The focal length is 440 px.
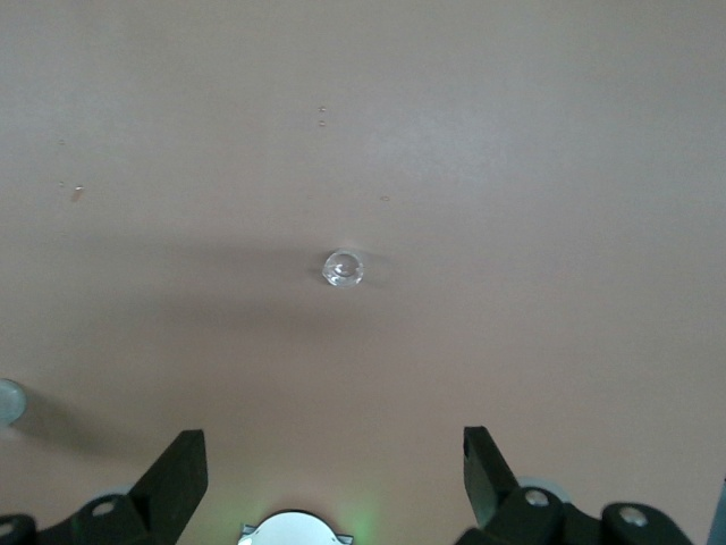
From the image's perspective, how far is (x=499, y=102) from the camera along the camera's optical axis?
59.7cm

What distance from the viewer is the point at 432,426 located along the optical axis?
0.692 meters

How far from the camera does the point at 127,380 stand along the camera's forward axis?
0.682 m

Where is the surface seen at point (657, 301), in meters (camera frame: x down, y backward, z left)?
(0.040, -0.649, -0.434)

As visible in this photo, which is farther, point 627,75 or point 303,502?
point 303,502

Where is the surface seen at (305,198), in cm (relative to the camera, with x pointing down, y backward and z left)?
(-10.8, -62.5, 8.5)

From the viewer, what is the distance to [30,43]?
1.923ft

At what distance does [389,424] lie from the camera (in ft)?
2.270

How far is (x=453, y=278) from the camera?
0.645 metres

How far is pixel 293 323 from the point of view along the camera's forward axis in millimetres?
661

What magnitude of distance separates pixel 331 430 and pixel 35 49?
26.94 inches

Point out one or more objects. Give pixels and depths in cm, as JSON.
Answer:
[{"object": "cup", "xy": [344, 268], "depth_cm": 64.4}]

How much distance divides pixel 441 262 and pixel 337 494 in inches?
16.41

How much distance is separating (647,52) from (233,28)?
1.820 feet

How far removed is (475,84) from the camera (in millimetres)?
592

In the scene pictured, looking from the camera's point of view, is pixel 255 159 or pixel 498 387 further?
pixel 498 387

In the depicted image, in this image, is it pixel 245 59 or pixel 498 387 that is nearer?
pixel 245 59

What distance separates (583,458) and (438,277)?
0.384 metres
